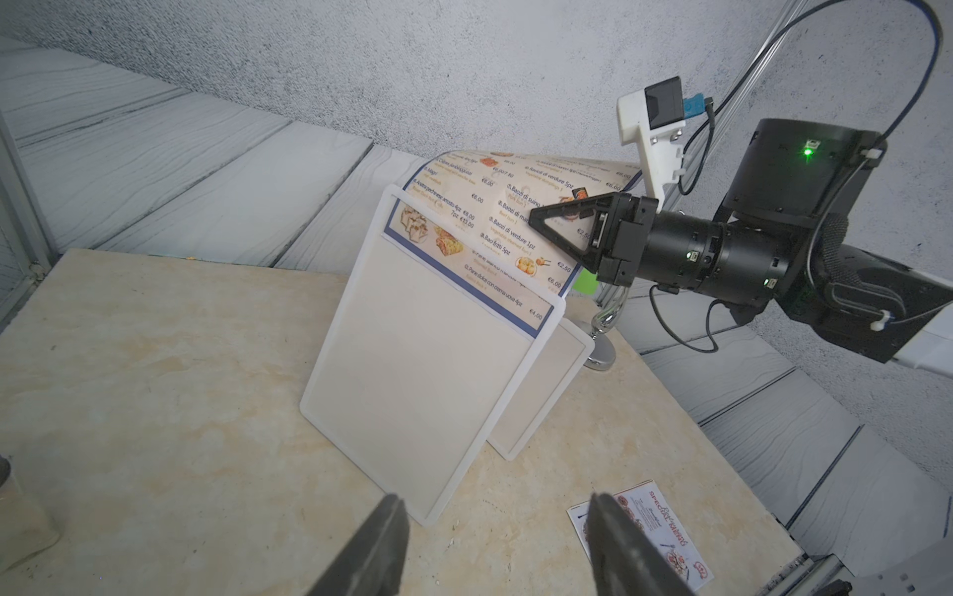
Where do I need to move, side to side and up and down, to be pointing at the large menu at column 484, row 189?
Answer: left by 3 mm; up by 45 mm
